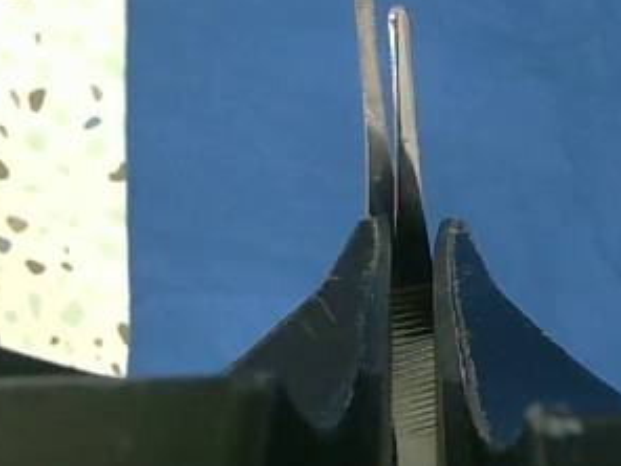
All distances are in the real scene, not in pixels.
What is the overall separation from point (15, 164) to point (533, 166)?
0.351 metres

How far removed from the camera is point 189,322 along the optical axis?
0.505 m

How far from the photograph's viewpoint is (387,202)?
142 millimetres

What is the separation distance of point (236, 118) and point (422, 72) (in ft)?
0.371

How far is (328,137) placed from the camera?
40.2 centimetres

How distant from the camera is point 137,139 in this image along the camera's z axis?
1.559 feet

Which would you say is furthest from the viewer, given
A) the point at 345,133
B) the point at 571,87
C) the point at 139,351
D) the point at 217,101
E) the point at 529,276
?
the point at 139,351

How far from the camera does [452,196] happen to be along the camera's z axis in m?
0.375

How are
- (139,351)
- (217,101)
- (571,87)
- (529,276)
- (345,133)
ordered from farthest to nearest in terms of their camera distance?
(139,351), (217,101), (345,133), (529,276), (571,87)

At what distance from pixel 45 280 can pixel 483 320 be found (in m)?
0.522

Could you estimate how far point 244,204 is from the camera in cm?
44.8

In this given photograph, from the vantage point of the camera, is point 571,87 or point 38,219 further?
point 38,219

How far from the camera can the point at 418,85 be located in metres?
0.363

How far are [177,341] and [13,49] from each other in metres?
0.202

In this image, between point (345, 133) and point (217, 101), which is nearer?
point (345, 133)

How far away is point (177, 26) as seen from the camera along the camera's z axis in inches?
16.92

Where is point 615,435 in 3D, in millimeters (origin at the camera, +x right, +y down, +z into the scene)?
(12, 8, 32)

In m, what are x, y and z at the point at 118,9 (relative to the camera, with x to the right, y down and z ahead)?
(-0.104, -0.122, 0.455)

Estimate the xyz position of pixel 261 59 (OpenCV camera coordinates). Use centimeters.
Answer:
(-2.4, -8.6, 40.8)

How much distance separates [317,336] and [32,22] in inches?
17.93

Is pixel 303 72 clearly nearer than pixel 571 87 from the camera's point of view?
No

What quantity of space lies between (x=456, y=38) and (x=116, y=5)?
0.205 m

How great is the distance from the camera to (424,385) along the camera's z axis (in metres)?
0.129
